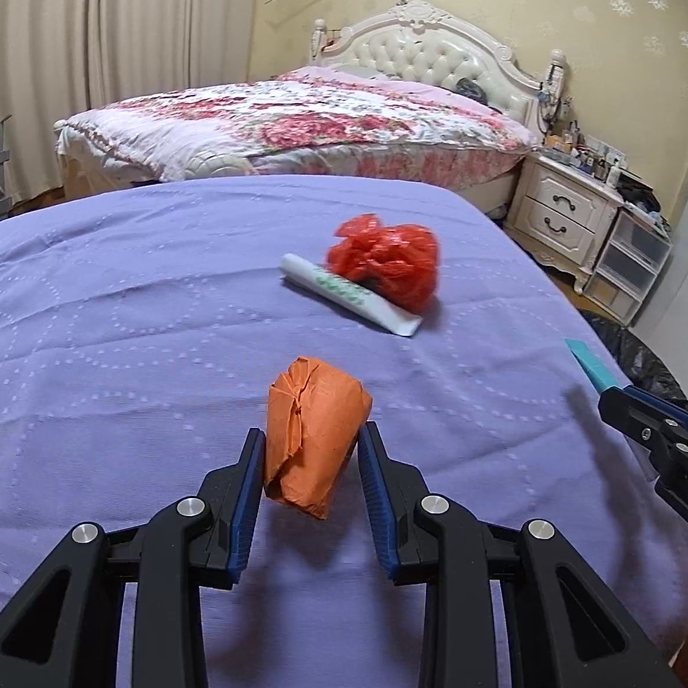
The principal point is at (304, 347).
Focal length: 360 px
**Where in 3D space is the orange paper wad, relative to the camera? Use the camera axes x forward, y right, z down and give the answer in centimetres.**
11.5, 0.2, 1.9

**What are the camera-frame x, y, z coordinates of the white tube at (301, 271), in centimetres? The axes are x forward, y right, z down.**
22.3, -0.6, -4.9

